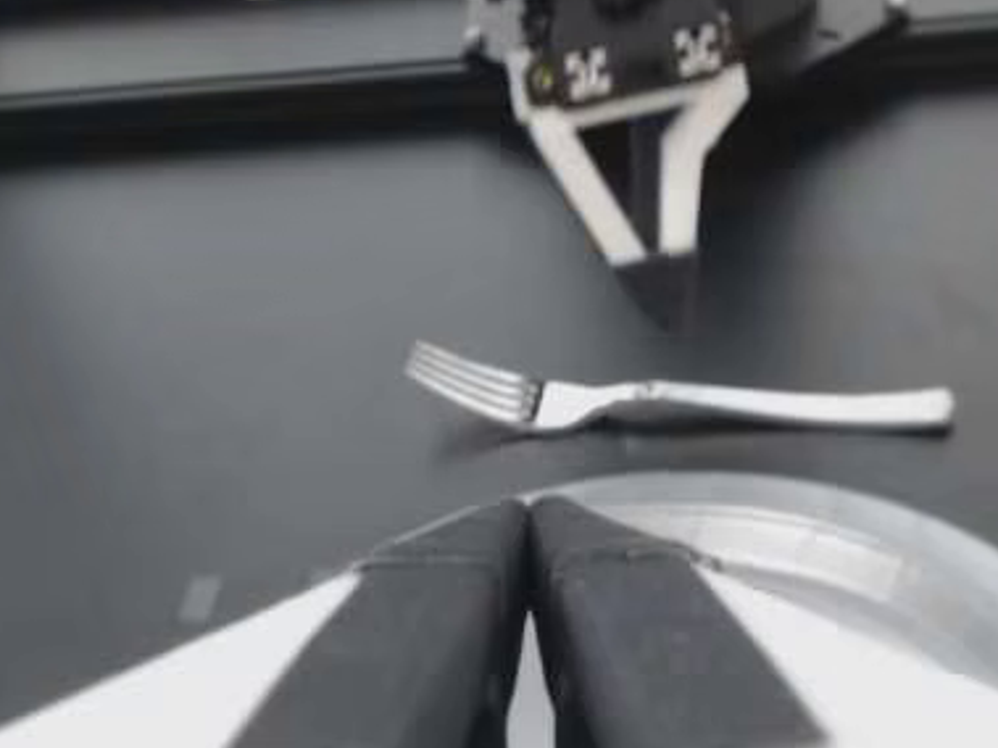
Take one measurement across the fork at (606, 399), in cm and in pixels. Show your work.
Actual size ~ 18.1 cm
Endpoints: (418, 383), (948, 429)
Size in the image = sqrt((948 - 418)**2 + (429 - 383)**2) = 532 px
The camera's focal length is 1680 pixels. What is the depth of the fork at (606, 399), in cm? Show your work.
Depth = focal length * actual size / size in the image = 1680 * 18.1 / 532 = 57.2 cm
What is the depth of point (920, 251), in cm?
62.5
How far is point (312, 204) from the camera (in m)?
0.709
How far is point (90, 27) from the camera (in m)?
0.888
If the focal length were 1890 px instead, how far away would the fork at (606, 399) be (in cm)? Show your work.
Depth = focal length * actual size / size in the image = 1890 * 18.1 / 532 = 64.3 cm
